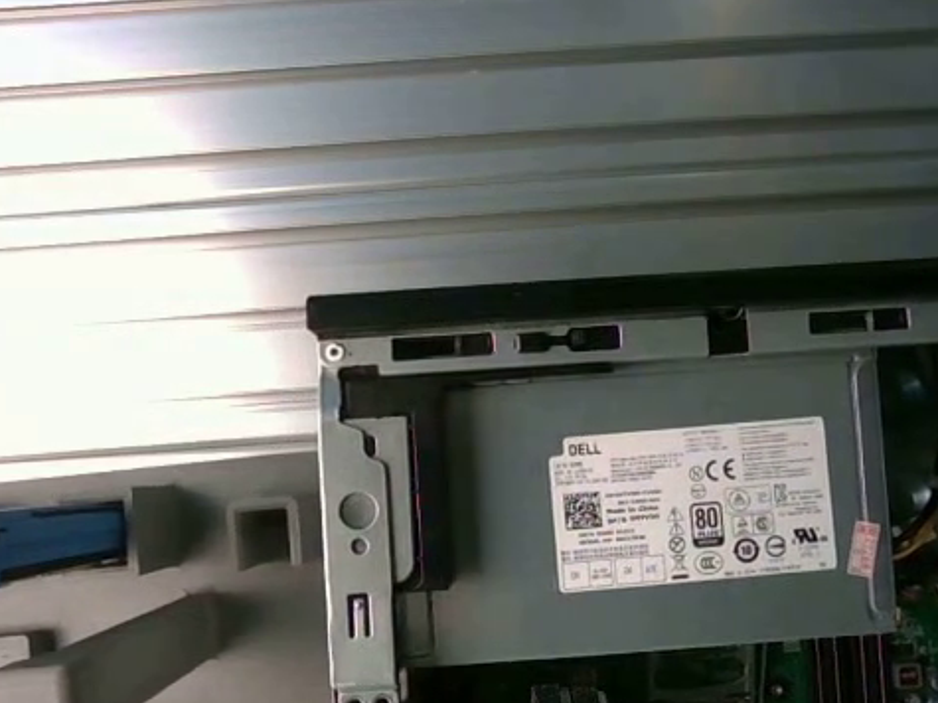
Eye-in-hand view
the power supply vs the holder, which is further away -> The holder is deeper.
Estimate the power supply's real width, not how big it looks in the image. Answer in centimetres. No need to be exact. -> Close to 8 cm.
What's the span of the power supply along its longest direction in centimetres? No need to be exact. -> It measures roughly 12 cm.
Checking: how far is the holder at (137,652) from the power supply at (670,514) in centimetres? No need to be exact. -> I get 20 cm.
